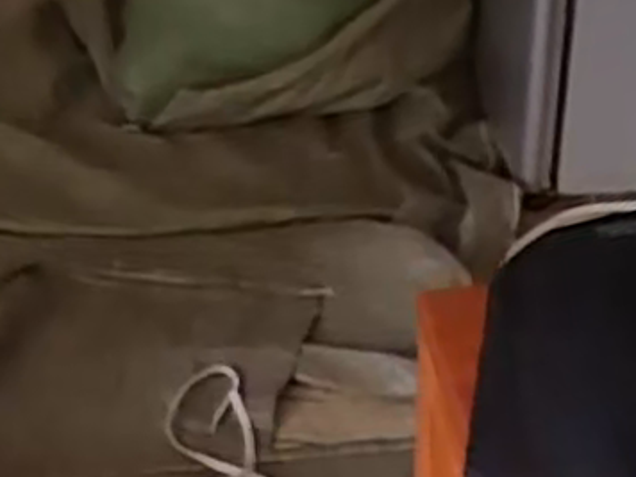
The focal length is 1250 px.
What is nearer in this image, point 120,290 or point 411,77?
point 120,290

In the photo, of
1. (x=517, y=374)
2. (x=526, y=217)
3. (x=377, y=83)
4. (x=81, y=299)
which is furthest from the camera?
(x=377, y=83)

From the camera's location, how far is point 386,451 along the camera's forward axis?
123.7 centimetres

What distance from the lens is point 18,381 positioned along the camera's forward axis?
50.69 inches

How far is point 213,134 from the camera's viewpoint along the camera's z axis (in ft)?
5.822

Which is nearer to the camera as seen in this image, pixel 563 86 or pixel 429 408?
pixel 429 408

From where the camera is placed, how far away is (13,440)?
1.196 m

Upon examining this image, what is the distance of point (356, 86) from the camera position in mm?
1843

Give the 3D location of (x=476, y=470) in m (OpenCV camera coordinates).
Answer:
(0.067, 0.100, 0.545)

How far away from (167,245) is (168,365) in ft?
0.815

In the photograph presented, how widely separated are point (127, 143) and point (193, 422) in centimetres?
57.6

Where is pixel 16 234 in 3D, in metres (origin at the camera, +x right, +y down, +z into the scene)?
(-0.377, -0.006, 1.544)

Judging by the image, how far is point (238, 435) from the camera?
126.3 centimetres

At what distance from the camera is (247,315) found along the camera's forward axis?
1.434 m

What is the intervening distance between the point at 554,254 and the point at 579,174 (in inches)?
39.24

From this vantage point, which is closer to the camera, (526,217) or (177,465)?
(177,465)

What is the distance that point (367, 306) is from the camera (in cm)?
141.9

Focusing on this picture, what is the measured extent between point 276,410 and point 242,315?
166mm

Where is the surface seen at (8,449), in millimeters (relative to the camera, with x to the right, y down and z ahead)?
(-301, 206, 1188)

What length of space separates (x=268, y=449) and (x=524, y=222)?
1.650 feet

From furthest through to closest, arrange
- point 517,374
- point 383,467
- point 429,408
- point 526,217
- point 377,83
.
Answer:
point 377,83 > point 526,217 > point 383,467 > point 429,408 > point 517,374

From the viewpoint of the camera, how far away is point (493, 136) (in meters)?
1.703

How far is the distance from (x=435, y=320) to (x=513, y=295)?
0.275 feet
